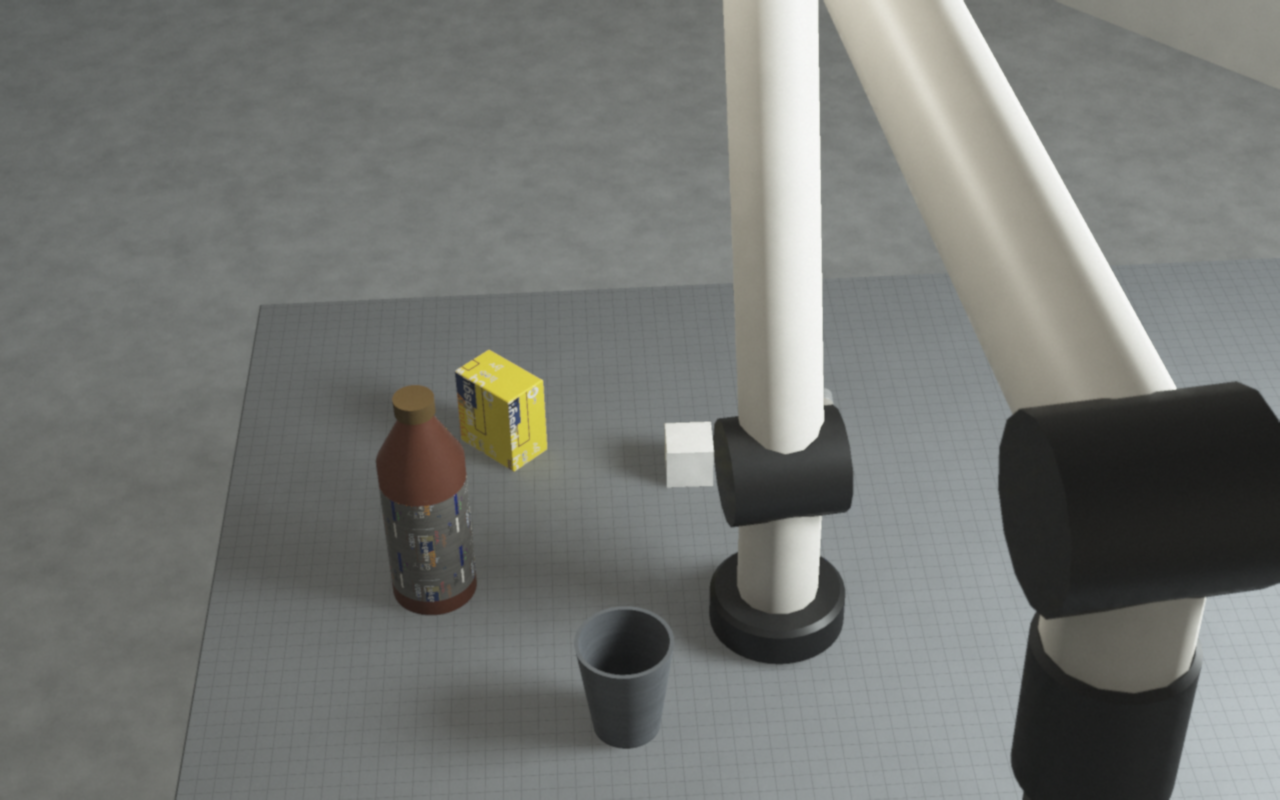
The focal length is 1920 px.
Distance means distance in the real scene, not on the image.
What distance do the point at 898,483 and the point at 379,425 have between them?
0.445 meters

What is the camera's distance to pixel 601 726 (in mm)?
1350

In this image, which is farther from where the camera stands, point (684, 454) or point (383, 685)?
point (684, 454)

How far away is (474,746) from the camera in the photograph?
4.470ft

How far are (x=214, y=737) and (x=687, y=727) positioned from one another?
33.9 centimetres

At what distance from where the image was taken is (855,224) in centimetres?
311.9

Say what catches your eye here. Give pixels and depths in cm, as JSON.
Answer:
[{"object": "bottle", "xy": [425, 508], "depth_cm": 139.9}, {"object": "box", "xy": [501, 410], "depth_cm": 156.3}]

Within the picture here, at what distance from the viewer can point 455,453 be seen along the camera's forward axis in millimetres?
1400

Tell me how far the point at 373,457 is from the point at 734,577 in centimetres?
35.2

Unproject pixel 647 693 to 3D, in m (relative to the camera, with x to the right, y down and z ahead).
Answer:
(0.005, 0.202, 1.318)

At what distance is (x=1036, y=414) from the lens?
69.0 centimetres

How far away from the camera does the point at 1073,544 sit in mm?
664

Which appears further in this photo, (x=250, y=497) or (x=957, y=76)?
(x=250, y=497)

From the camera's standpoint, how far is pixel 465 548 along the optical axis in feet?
4.744

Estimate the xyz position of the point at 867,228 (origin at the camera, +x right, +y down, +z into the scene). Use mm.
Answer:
(369, -278, 3110)

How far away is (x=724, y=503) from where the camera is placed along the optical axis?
1.370 meters

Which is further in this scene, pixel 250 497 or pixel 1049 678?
pixel 250 497

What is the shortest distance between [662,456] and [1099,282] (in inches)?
34.48
